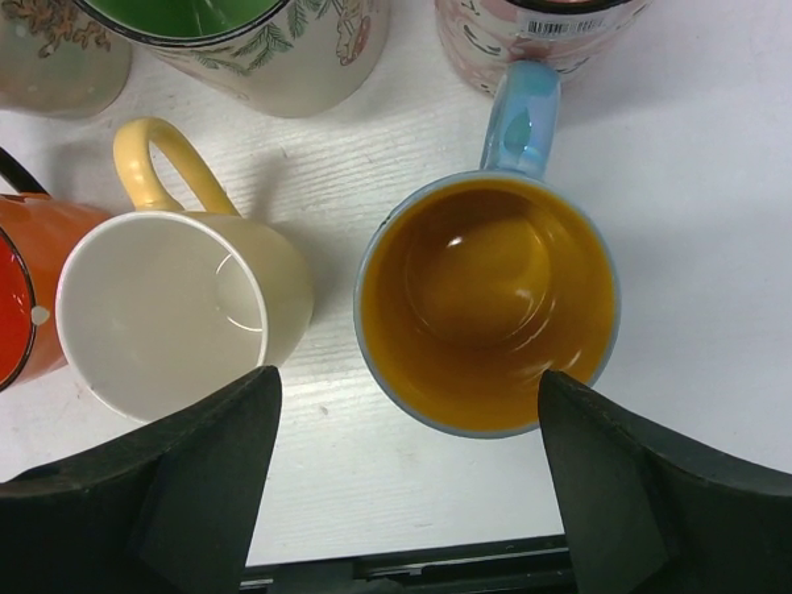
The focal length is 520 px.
> Answer down or up: on screen, which way is the orange mug near x=42, y=229 from the handle near x=522, y=119?
down
> quick one: does the orange mug near x=42, y=229 move right or left to get to the handle near x=522, y=119?
right
> gripper goes 50 mm forward, fingertips short of the handle near x=522, y=119?
yes
